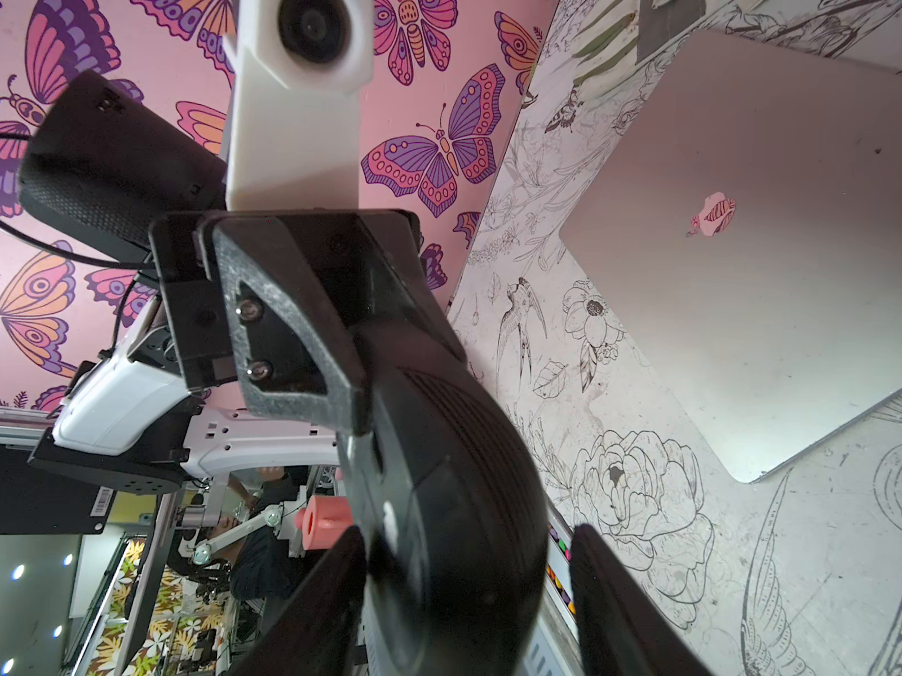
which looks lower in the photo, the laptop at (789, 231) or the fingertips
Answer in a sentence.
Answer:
The fingertips are lower in the photo.
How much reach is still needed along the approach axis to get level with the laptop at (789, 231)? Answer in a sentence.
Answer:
The approach-axis offset between the TCP and the laptop at (789, 231) is 19.9 centimetres.
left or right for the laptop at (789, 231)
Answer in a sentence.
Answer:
With the gripper as reference, the laptop at (789, 231) sits to the right.
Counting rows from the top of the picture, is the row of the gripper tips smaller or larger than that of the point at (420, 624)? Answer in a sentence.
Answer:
The row number is smaller for the gripper tips.
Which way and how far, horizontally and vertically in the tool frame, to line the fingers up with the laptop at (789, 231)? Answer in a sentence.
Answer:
To line the gripper up with the laptop at (789, 231) in its own frame, it should move 21.8 centimetres right and 2.9 centimetres up.
